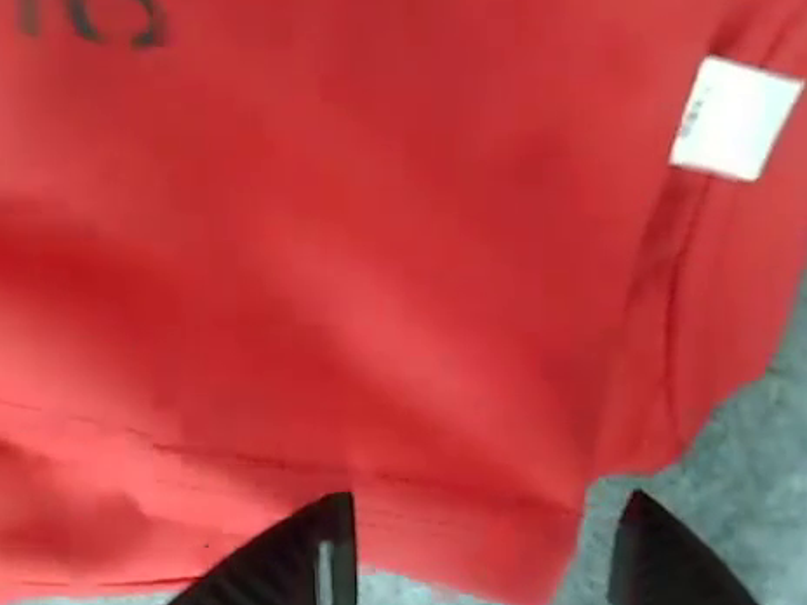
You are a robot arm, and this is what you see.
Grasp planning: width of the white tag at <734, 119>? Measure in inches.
Probably around 0.6in.
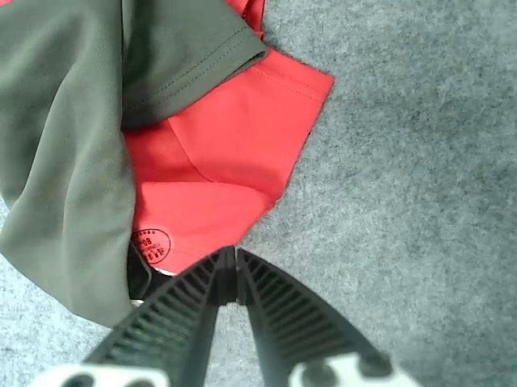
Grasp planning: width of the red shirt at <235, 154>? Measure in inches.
Probably around 3.2in.
